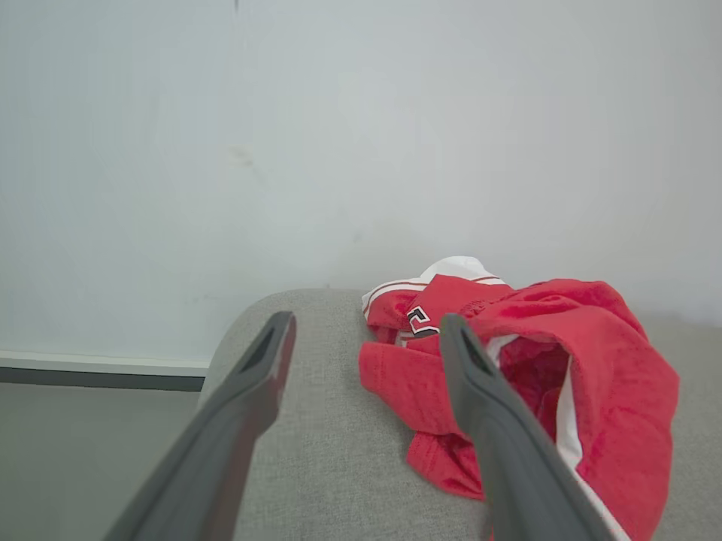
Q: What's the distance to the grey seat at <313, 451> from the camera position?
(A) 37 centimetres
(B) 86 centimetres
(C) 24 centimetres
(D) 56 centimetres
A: C
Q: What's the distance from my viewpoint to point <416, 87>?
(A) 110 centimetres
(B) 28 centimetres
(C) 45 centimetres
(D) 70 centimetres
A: C
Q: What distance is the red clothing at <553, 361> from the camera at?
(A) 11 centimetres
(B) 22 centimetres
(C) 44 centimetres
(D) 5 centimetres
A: B
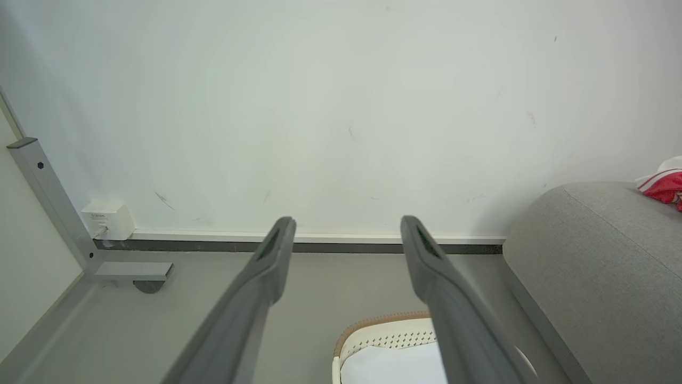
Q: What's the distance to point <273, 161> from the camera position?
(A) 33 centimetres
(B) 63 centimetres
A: B
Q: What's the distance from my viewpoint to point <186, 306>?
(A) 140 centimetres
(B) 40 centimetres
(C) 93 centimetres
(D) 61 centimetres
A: D
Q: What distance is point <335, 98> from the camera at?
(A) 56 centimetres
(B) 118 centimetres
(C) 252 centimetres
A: A
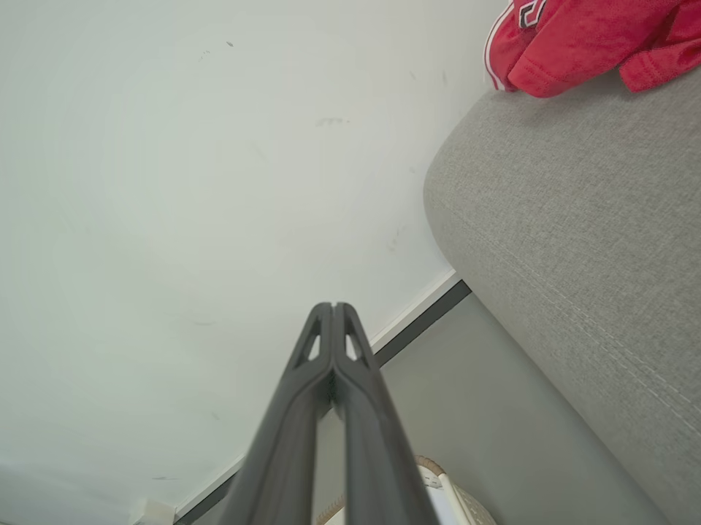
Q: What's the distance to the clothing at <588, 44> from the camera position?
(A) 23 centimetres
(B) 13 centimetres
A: A
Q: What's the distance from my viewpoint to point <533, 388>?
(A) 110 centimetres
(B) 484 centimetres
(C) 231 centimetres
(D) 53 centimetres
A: D
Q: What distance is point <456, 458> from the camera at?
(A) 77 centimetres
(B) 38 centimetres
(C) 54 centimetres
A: C
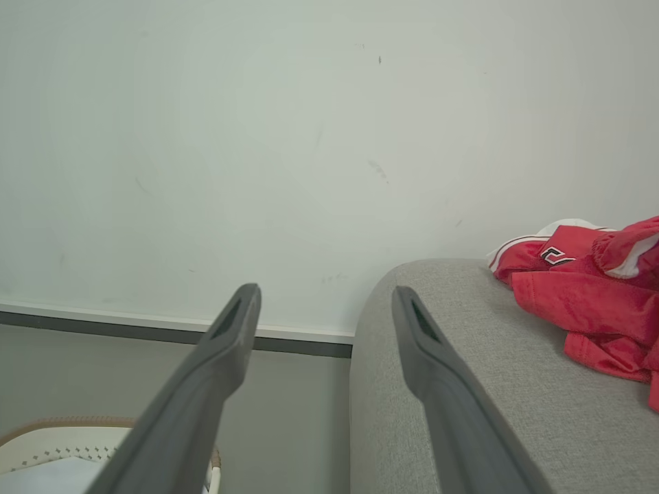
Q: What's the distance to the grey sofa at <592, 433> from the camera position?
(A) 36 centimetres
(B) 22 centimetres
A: B
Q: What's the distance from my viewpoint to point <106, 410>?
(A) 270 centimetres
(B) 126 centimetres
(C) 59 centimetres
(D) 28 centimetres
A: C
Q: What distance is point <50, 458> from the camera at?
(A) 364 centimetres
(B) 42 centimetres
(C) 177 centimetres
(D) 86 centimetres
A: B
